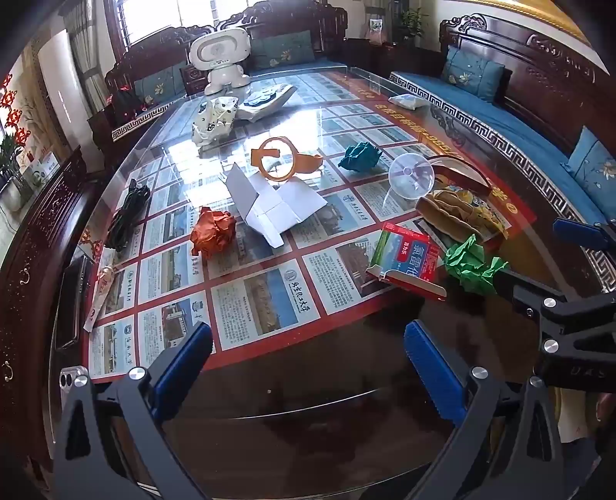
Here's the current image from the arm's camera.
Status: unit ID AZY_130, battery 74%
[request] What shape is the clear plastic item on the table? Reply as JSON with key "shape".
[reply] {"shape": "round"}
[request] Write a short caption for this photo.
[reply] Robot grippers reach toward crumpled paper and assorted items on a glossy table in a living room.
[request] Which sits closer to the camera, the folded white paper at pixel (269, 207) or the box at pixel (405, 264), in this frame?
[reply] The box.
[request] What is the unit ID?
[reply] AZY_130
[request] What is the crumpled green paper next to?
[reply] A small red and blue box
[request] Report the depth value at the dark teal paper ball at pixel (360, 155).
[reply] 0.306 m.
